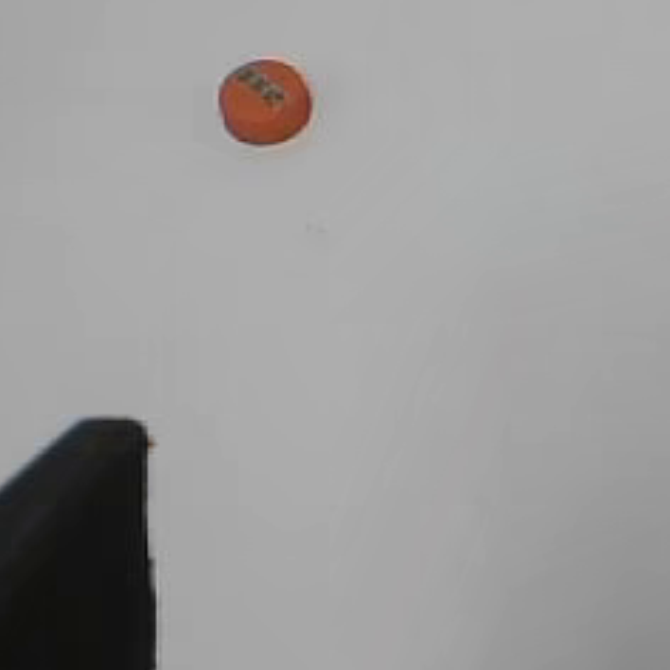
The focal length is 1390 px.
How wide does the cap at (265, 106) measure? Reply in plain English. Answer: The cap at (265, 106) is roughly 0.030 m across.
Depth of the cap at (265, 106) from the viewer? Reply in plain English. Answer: The range from the camera to the cap at (265, 106) is 0.462 m.
